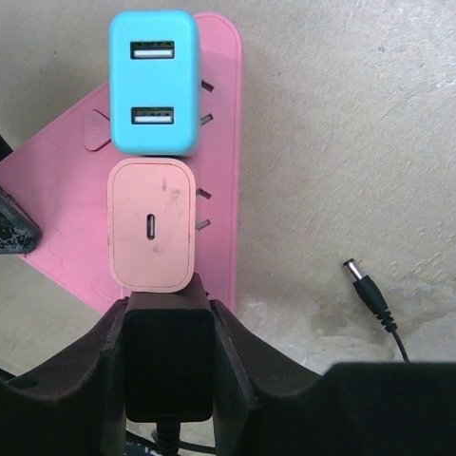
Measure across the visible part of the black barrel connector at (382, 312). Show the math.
Physical span ≈ 4.5 cm
Edge pixels: (348, 261), (402, 342)
Span in pixels = √((402 − 348)² + (342 − 261)²) = 97 px
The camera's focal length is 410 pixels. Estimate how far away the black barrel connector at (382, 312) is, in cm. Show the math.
Distance from the camera = focal length × physical span / span in pixels = 410 × 4.5 / 97 = 19.0 cm
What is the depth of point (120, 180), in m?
0.126
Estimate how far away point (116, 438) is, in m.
0.091
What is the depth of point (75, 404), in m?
0.056
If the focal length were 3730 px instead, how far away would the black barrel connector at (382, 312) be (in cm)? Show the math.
Distance from the camera = focal length × physical span / span in pixels = 3730 × 4.5 / 97 = 173.0 cm
